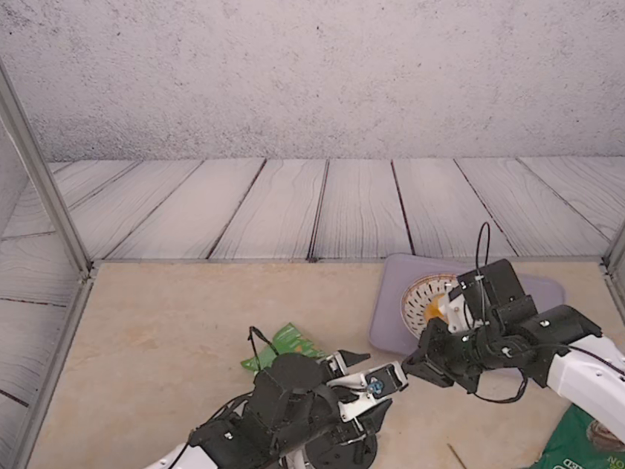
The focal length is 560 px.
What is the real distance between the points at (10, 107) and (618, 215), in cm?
119.0
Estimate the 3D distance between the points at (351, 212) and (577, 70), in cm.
47.7
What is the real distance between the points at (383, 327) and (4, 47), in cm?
81.1
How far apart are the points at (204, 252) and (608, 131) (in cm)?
84.6
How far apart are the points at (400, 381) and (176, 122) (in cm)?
66.5
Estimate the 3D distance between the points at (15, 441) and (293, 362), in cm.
68.8
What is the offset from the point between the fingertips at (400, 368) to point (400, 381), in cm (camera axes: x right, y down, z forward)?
-2.4, -0.4, -16.8
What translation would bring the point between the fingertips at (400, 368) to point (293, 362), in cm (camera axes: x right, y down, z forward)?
-14.6, -3.1, -21.1
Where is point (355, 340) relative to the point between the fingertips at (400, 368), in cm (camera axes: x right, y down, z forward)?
-4.6, -2.3, 28.1
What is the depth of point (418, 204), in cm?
115.7
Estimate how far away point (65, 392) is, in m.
1.034
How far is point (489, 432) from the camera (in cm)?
97.4
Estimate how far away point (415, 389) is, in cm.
78.2
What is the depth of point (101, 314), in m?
1.159
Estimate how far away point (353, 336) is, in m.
1.093
